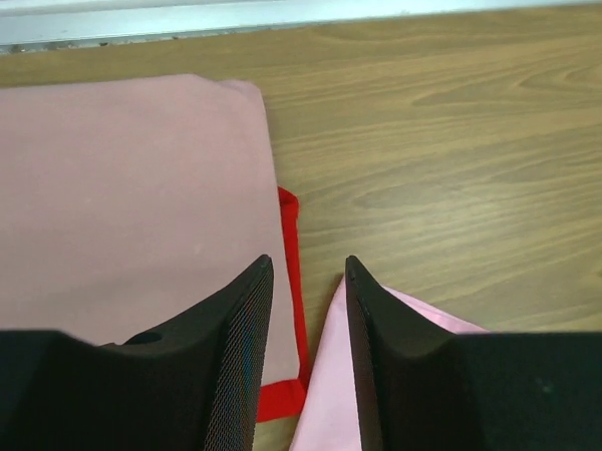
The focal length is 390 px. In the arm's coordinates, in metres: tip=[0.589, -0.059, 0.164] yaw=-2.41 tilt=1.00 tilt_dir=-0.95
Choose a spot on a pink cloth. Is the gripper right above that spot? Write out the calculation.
Pink cloth: pixel (328, 421)
Going straight down, the gripper lands at: (285, 263)
Offset right in the picture ≈ 0.032 m
Offset up in the picture ≈ -0.114 m
Picture right, in the arm's axes = (cos(yaw), sin(yaw)) = (cos(-2.41), sin(-2.41)) = (-0.744, -0.668)
Picture up, in the arm's axes = (-sin(yaw), cos(yaw)) = (0.668, -0.744)
Move = offset right · picture right + offset up · picture up = 0.032 · (-0.744, -0.668) + (-0.114) · (0.668, -0.744) = (-0.100, 0.063) m
Goal = tip + move = (0.589, -0.059) + (-0.100, 0.063) = (0.489, 0.004) m
Length of the move = √((-0.100)² + 0.063²) = 0.118 m
Lined up (within 0.02 m)? 0.118 ≥ 0.02, so no
